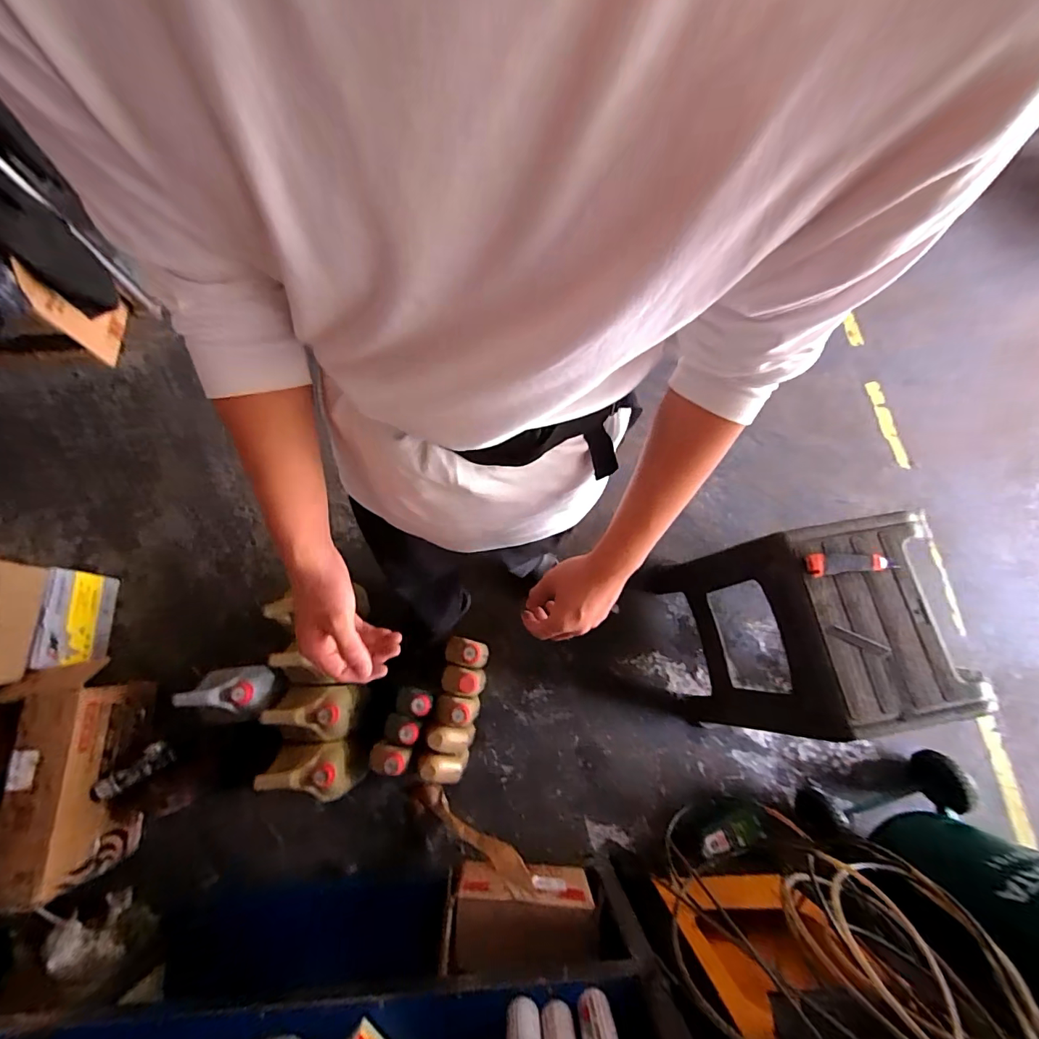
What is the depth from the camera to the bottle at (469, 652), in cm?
121.3
